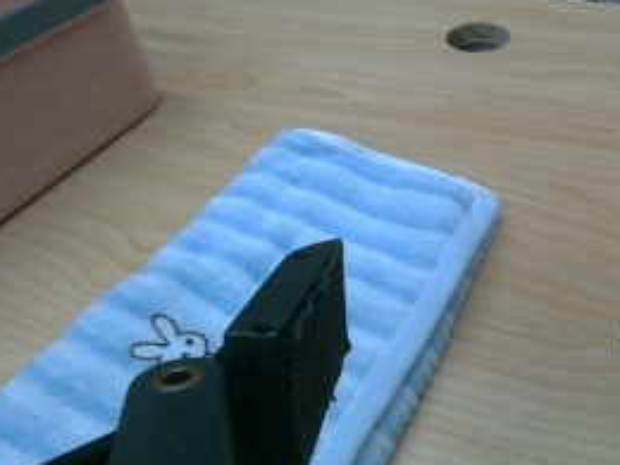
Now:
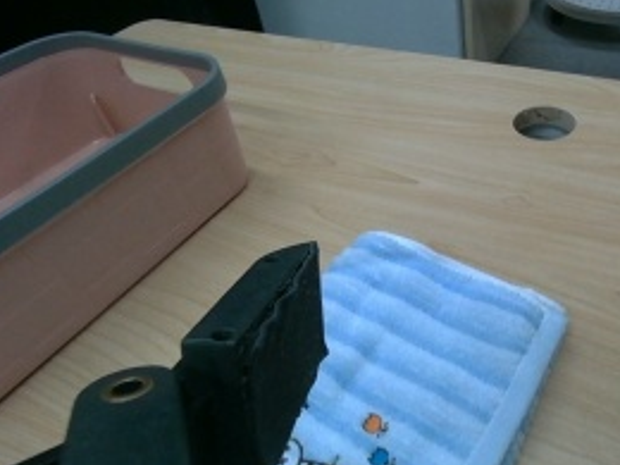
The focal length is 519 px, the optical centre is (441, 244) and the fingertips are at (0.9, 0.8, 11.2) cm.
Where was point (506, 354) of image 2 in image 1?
[434, 235]
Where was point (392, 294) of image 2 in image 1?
[311, 189]
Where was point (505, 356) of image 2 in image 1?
[433, 238]
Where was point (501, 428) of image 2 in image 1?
[428, 306]
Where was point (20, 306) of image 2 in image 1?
out of view
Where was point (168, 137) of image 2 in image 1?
[49, 31]
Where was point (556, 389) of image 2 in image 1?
[491, 275]
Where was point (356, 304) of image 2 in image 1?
[272, 200]
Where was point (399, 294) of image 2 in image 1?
[319, 188]
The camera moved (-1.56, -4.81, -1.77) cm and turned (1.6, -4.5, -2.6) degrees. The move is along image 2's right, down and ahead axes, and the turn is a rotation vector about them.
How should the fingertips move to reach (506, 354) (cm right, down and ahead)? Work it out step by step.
Same point in image 1: (434, 235)
Lens distortion: small
Without the rotation = (434, 235) rotated by (-1.6, 4.5, 2.6) degrees = (475, 250)
Parallax in y = 250 - 354 = -104 px
Pixels from centre = 250 - 244 = 6 px
Depth = (focal length × move down - pixels from centre × move ahead) / parallax = (519 × (-4.81) - 6 × (-1.77)) / (-104) = (-2496.39 - (-10.62)) / (-104) = -2485.77 / (-104) = 23.9 cm
Right of the camera = (x - centre x) × depth / focal length = (506 - 441) × 23.9 / 519 = 3.0 cm
Down from the camera = (y - centre y) × depth / focal length = (354 - 244) × 23.9 / 519 = 5.1 cm
Offset = (right, down, depth) - fingertips = (3.0, 5.1, 23.9) - (0.9, 0.8, 11.2) = (2.1, 4.3, 12.7) cm
Between the fingers? no
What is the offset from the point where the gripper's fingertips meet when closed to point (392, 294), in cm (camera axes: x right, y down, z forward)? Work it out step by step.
Same point in image 1: (311, 189)
Lens distortion: small
Without the rotation = (311, 189) rotated by (-1.6, 4.5, 2.6) degrees = (356, 200)
Parallax in y = 200 - 294 = -94 px
Pixels from centre = 200 - 244 = -44 px
Depth = (focal length × move down - pixels from centre × move ahead) / parallax = (519 × (-4.81) - (-44) × (-1.77)) / (-94) = (-2496.39 - 77.88) / (-94) = -2574.27 / (-94) = 27.4 cm
Right of the camera = (x - centre x) × depth / focal length = (392 - 441) × 27.4 / 519 = -2.6 cm
Down from the camera = (y - centre y) × depth / focal length = (294 - 244) × 27.4 / 519 = 2.6 cm
Offset = (right, down, depth) - fingertips = (-2.6, 2.6, 27.4) - (0.9, 0.8, 11.2) = (-3.5, 1.8, 16.2) cm
Between the fingers? no
